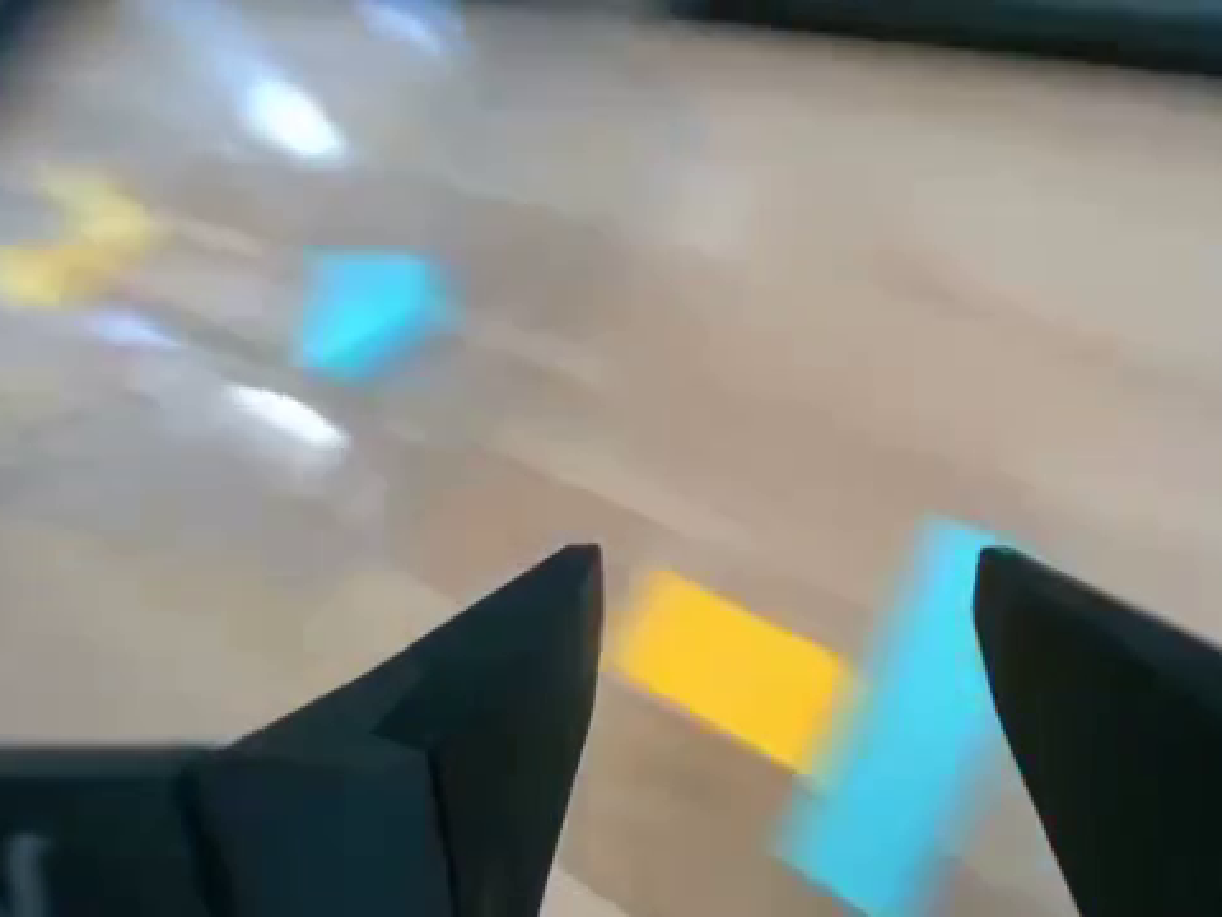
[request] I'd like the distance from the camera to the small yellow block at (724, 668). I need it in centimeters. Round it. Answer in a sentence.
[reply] In this image, the depth of the small yellow block at (724, 668) is roughly 22 cm.
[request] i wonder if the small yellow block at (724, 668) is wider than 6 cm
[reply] no
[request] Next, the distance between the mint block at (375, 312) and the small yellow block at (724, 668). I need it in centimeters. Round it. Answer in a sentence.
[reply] The distance of the mint block at (375, 312) from the small yellow block at (724, 668) is about 20 cm.
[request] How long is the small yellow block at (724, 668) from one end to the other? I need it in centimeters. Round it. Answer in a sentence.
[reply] Based on the photo, the length of the small yellow block at (724, 668) is estimated at 6 cm.
